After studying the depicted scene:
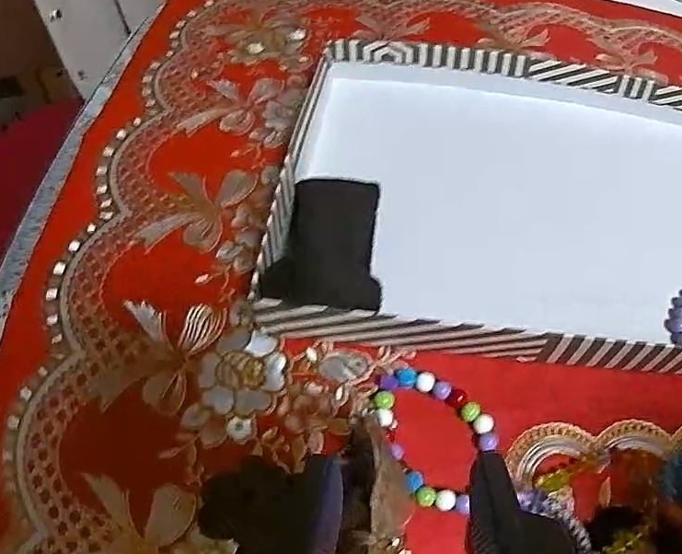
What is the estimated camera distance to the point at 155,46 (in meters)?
0.478

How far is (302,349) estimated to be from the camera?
299 mm

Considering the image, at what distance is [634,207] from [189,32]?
41.2cm

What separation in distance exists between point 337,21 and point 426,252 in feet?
0.894

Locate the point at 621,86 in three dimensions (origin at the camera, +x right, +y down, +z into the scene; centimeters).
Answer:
(20.8, -14.9, 37.5)

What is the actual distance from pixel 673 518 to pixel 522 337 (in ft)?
0.402

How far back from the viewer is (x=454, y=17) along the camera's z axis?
18.81 inches

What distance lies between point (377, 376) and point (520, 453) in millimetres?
83

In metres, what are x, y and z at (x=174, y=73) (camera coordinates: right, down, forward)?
(-0.145, -0.174, 0.449)

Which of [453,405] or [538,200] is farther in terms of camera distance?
[538,200]

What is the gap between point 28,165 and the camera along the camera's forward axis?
0.894 m

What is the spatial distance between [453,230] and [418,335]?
0.283ft

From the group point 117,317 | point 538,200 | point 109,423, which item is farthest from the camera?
point 538,200

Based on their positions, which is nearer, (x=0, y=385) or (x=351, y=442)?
(x=351, y=442)

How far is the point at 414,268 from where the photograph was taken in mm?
321

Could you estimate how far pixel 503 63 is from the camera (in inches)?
15.17

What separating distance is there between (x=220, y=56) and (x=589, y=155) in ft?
1.021

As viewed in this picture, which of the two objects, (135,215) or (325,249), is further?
(135,215)

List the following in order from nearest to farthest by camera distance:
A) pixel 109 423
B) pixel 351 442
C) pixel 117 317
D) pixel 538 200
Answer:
pixel 351 442 < pixel 109 423 < pixel 117 317 < pixel 538 200

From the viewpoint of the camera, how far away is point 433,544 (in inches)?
9.40

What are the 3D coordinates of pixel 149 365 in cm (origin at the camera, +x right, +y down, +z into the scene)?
(-10.7, 4.7, 29.9)

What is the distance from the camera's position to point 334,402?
0.282m

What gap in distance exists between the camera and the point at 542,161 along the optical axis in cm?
36.4
